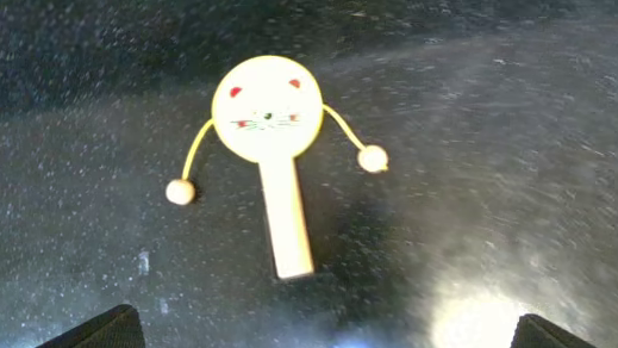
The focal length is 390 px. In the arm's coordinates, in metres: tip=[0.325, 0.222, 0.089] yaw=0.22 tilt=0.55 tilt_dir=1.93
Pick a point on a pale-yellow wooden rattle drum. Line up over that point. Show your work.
Pale-yellow wooden rattle drum: at (269, 157)
Where the gripper would land: (342, 273)
Error right in the picture ≈ -0.032 m
Error up in the picture ≈ 0.050 m
Picture right, in the arm's axes = (cos(yaw), sin(yaw)) = (cos(0.22), sin(0.22)) = (0.976, 0.218)
Picture up, in the arm's axes = (-sin(yaw), cos(yaw)) = (-0.218, 0.976)
Move = error right × picture right + error up × picture up = -0.032 × (0.976, 0.218) + 0.050 × (-0.218, 0.976) = (-0.042, 0.042) m
Goal = tip + move = (0.325, 0.222) + (-0.042, 0.042) = (0.283, 0.264) m
Distance to move = √((-0.042)² + 0.042²) = 0.059 m
Lined up before the move (within 0.02 m)? 0.059 ≥ 0.02, so no
